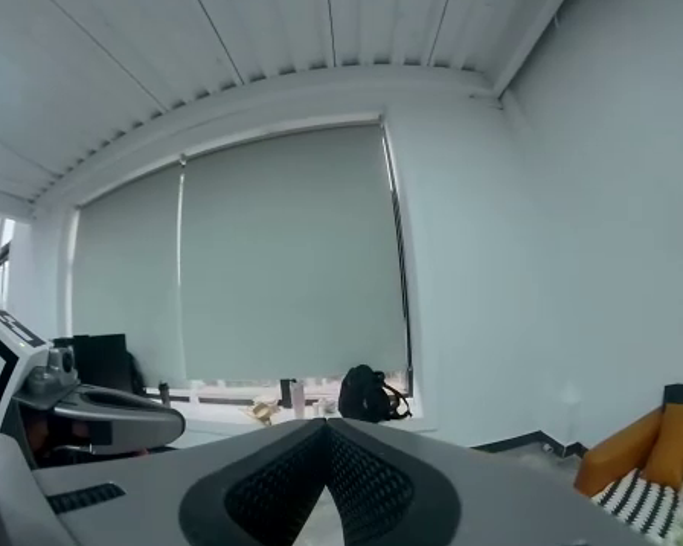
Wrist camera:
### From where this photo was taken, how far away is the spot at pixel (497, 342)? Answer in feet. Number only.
4.2

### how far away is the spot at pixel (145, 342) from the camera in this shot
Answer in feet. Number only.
5.0

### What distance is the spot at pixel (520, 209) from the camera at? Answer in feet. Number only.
4.6

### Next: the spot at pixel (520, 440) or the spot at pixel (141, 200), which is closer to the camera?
spot at pixel (520, 440)

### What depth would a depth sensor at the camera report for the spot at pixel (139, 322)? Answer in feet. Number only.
5.1

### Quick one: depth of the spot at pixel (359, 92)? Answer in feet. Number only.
5.0

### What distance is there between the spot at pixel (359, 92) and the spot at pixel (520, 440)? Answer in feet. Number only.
9.1

